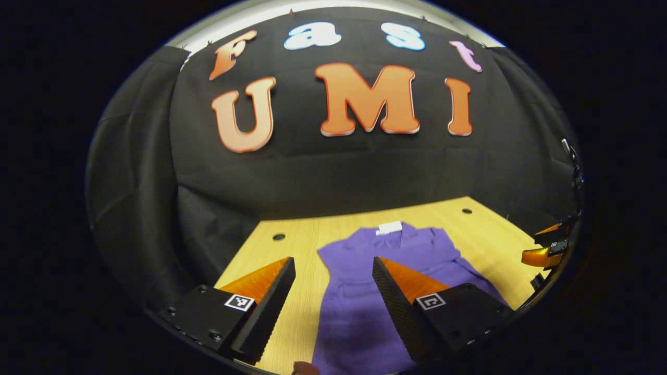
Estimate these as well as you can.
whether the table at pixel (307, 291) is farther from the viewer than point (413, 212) Nope.
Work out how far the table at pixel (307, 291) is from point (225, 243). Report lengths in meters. My estimate is 0.689 meters.
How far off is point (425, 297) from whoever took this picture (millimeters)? Point (425, 297) sits about 64 millimeters away.
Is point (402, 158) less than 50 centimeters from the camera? Nope.
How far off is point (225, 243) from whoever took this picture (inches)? 30.7 inches.
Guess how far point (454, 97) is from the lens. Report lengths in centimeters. Looks like 42.5 centimeters.
